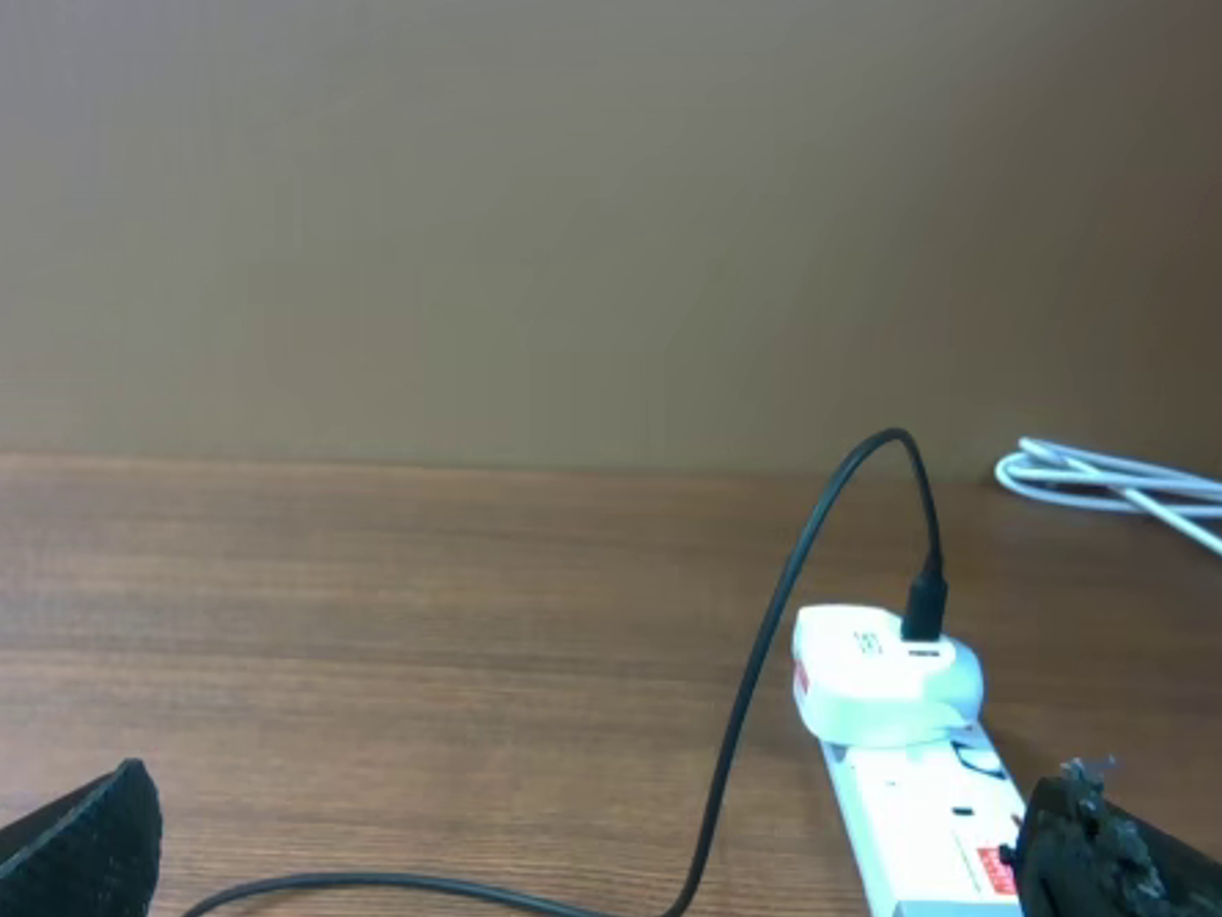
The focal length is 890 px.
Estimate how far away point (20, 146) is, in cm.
54.7
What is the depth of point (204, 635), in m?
0.441
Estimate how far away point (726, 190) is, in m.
0.566
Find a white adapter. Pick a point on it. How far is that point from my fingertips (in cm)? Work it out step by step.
Where the fingertips would meet: pixel (588, 818), depth ≈ 9.5 cm
White adapter: pixel (888, 690), depth ≈ 34.0 cm
Forward = object depth - fingertip depth = 34.0 - 9.5 = 24.5 cm
Right of the fingertips ≈ 11.4 cm
Down from the fingertips ≈ 4.1 cm
Distance = √(forward² + right² + down²) = √(24.5² + 11.4² + 4.1²) = 27.3 cm
